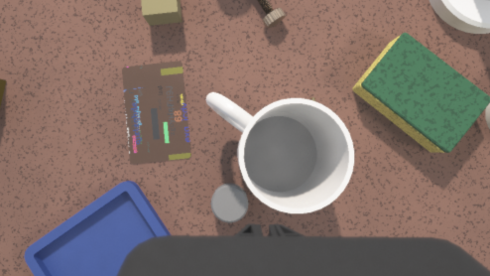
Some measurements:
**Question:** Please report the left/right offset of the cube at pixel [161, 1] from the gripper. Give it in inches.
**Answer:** left by 2.6 inches

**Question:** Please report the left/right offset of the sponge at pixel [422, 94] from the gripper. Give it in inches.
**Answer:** right by 5.6 inches

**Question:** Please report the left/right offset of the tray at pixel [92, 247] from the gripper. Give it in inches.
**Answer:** left by 4.9 inches

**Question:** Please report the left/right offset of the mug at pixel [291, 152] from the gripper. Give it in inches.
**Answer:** right by 1.7 inches

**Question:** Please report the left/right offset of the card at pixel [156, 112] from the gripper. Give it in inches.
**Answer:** left by 2.9 inches

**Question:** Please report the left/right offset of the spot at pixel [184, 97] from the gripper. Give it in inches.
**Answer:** left by 1.9 inches

